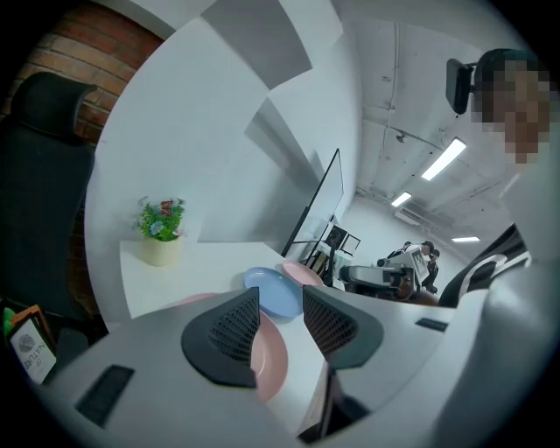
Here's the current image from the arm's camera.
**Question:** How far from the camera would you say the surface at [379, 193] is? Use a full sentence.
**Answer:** Measured from the camera, the surface at [379, 193] is 174.4 inches away.

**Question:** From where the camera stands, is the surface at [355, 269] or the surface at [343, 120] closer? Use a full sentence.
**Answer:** For the surface at [355, 269] versus the surface at [343, 120], closer to the camera is the surface at [355, 269].

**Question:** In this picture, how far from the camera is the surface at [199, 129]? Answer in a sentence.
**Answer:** The camera's distance to the surface at [199, 129] comes out to 12.9 inches.

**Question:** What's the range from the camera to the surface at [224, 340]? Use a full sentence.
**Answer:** Seen from the camera, the surface at [224, 340] lies at a depth of 2.4 inches.

